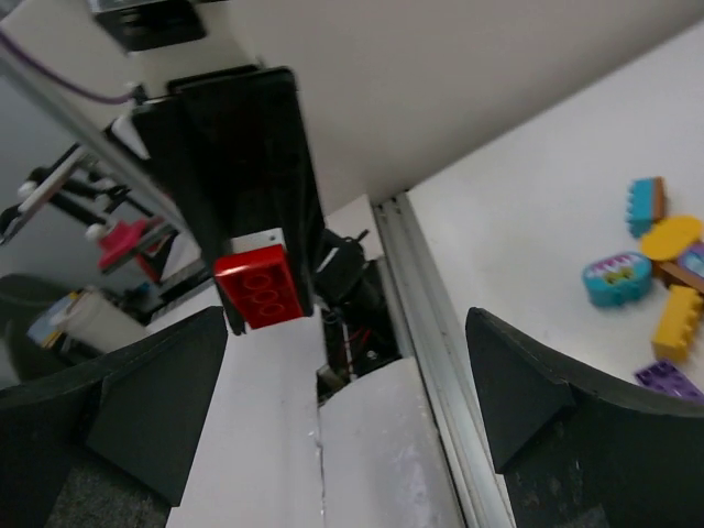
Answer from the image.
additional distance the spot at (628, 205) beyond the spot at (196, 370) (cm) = 39
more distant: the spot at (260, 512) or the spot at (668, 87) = spot at (668, 87)
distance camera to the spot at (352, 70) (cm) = 70
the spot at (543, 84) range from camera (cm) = 76
